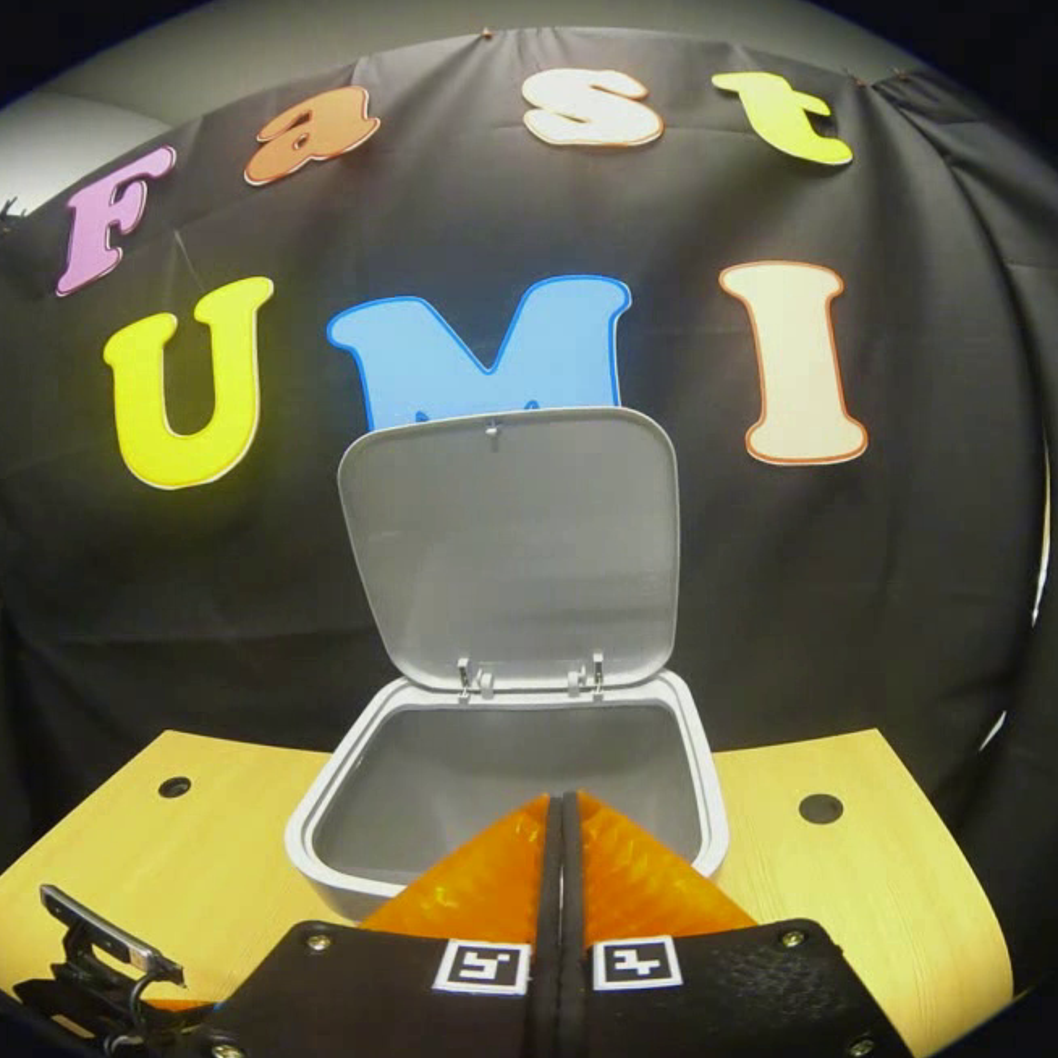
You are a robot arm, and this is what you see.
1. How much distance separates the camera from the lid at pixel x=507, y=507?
28.1 cm.
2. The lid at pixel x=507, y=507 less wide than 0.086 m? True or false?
False.
